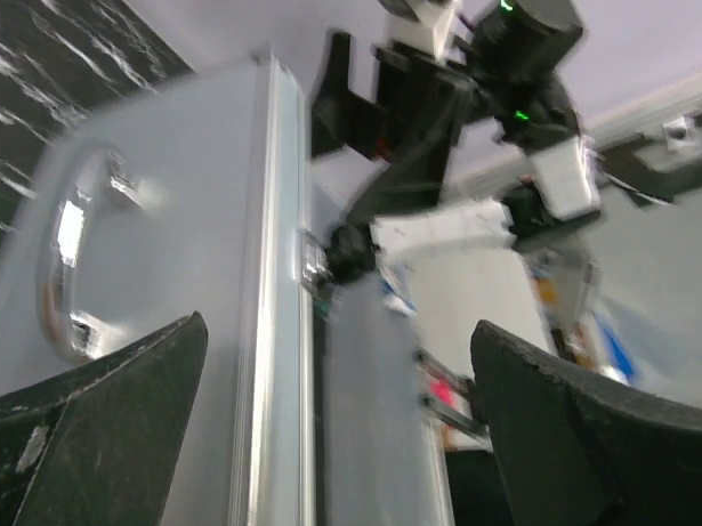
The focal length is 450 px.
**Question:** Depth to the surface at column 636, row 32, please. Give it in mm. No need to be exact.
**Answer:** 731mm.

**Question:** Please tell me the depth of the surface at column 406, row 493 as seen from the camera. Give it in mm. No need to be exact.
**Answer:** 781mm.

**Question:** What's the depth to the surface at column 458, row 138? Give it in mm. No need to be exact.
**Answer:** 319mm.

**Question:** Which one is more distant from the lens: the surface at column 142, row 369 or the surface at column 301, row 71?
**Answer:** The surface at column 301, row 71.

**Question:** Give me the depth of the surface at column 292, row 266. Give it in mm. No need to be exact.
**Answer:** 182mm.

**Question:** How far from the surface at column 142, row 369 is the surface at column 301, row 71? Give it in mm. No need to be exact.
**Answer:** 725mm.

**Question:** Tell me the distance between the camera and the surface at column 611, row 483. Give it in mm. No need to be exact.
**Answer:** 71mm.

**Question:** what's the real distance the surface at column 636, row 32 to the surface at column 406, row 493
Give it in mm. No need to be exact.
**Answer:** 860mm.

